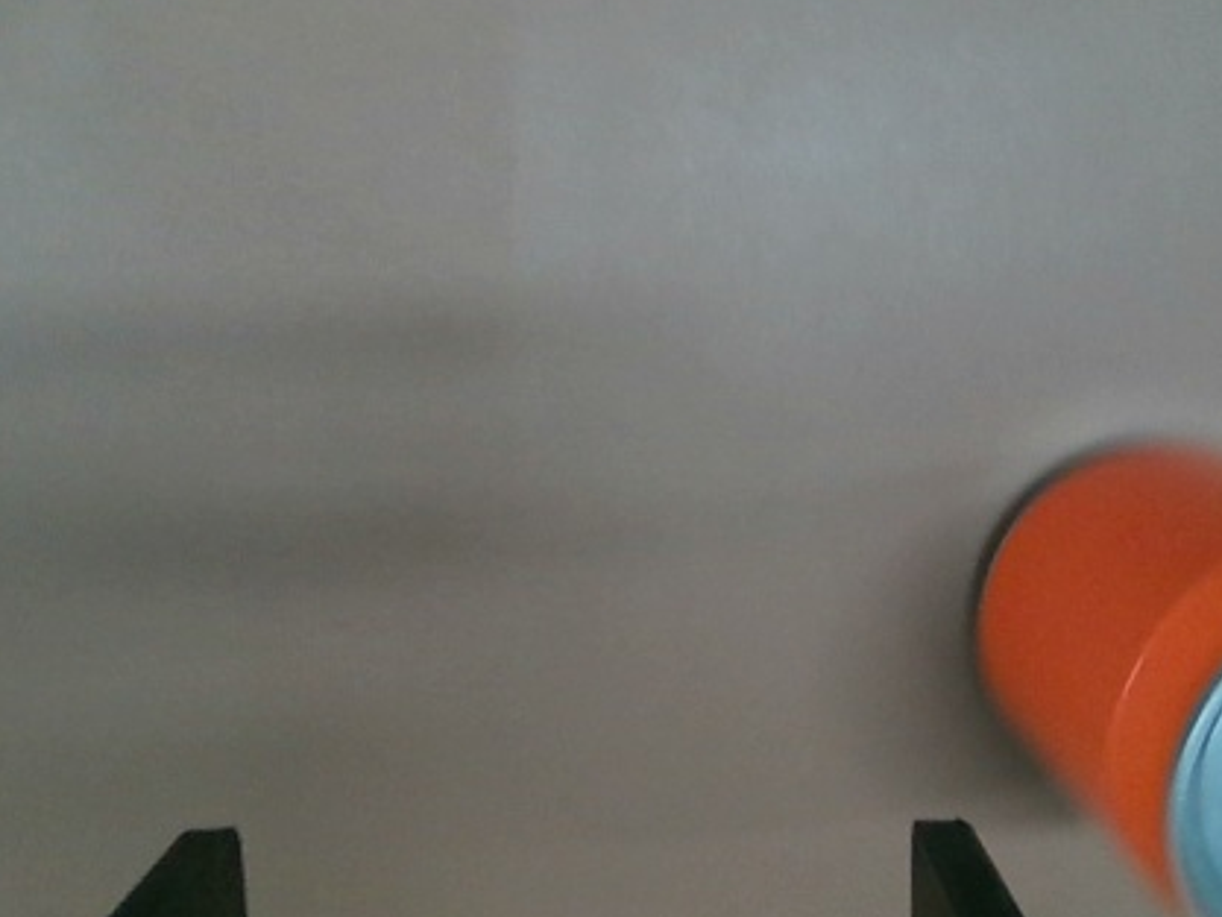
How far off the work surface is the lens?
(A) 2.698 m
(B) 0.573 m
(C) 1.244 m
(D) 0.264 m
B
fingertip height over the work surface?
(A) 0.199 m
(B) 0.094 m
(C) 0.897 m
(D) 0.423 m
D
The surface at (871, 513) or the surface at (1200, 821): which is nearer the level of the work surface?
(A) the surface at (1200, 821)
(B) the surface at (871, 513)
B
